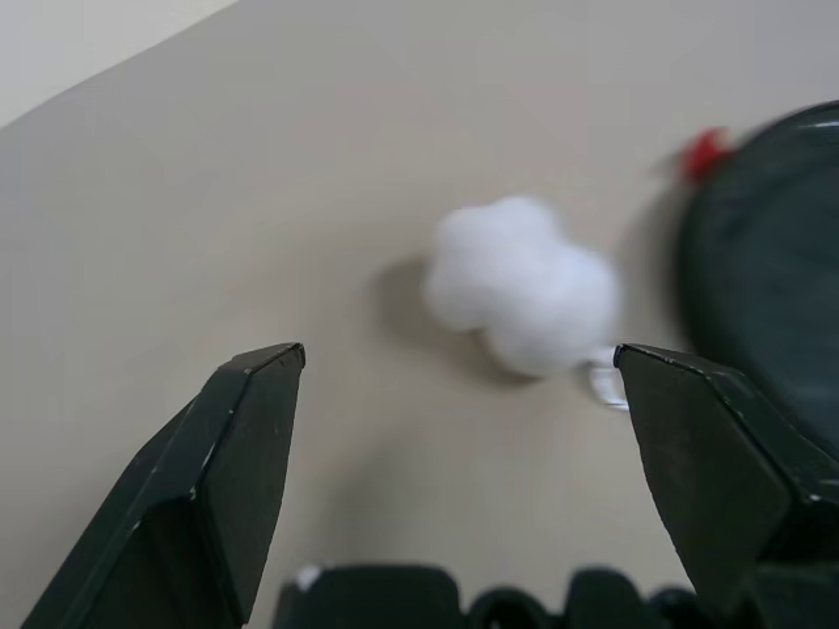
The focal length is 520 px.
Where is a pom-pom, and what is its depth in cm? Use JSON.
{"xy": [522, 285], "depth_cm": 15.4}
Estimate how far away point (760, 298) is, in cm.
17.1
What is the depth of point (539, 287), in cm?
15.4
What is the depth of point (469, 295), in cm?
16.0
